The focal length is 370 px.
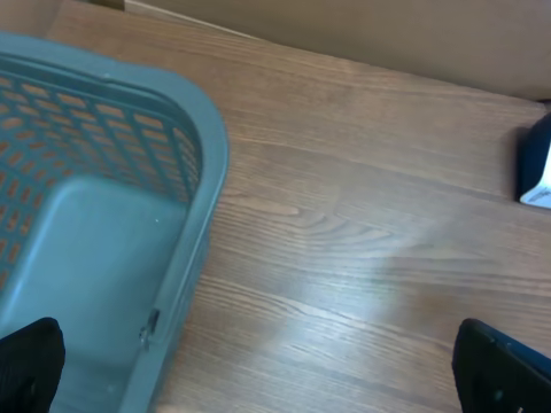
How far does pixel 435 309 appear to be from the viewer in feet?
1.627

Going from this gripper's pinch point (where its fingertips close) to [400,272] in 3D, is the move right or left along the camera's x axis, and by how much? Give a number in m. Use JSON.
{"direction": "right", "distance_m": 0.172}

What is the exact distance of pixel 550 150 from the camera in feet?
1.583

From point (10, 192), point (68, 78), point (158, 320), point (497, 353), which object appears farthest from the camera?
point (10, 192)

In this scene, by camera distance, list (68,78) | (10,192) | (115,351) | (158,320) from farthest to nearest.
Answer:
(115,351) > (10,192) > (68,78) > (158,320)

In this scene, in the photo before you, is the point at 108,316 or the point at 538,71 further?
the point at 538,71

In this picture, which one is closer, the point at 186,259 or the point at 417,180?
the point at 186,259

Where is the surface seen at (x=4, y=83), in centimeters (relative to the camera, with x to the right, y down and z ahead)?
(-23.3, -10.6, 30.2)

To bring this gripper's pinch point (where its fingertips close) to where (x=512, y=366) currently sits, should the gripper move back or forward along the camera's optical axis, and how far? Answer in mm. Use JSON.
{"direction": "back", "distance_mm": 21}

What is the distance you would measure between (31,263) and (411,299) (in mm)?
508

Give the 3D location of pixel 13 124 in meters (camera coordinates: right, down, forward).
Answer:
(-0.272, -0.085, 0.366)

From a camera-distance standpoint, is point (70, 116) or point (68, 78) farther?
point (70, 116)

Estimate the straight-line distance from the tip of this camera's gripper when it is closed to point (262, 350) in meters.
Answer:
0.409

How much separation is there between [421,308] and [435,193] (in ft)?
0.526

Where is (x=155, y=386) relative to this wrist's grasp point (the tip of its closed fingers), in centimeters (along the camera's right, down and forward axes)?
(-6.3, 7.1, 11.8)

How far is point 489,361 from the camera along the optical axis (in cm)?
8.0

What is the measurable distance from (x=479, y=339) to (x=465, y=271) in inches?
18.89

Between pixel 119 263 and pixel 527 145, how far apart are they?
0.583 m

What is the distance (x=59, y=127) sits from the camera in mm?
362

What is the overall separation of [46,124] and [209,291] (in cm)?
27.6

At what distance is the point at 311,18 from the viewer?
55.8 centimetres

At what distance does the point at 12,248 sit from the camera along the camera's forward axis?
44.7cm

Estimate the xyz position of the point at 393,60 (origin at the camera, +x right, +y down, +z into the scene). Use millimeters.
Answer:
(180, -226, 585)

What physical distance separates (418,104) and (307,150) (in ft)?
0.608

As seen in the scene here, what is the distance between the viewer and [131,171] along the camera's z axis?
1.438ft

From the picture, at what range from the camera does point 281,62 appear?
587 mm

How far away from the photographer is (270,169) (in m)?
0.539
